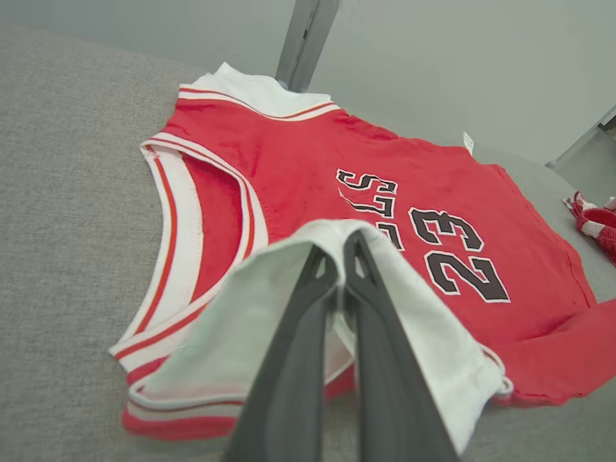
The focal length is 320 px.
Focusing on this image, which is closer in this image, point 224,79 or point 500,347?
point 500,347

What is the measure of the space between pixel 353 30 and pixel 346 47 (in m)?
0.04

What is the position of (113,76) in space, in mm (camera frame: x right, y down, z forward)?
(-169, -136, 273)

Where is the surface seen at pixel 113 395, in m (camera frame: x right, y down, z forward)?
(-0.085, 0.072, 0.141)

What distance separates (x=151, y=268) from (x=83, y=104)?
155mm

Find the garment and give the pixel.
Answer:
[304, 153]

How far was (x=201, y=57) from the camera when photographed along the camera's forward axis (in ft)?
1.92

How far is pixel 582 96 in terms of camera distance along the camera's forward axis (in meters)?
0.81

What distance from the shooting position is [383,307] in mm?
73

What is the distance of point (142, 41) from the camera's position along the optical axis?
547mm

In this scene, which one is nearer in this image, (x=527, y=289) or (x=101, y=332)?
(x=101, y=332)

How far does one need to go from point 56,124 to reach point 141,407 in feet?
0.65

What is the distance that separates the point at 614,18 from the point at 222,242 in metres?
1.05

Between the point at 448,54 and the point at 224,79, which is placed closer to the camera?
the point at 224,79

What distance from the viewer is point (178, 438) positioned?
0.14 meters

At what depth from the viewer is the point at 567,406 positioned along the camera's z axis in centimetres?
22.0

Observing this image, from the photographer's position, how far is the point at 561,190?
19.67 inches

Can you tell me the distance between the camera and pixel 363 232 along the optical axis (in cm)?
9.8
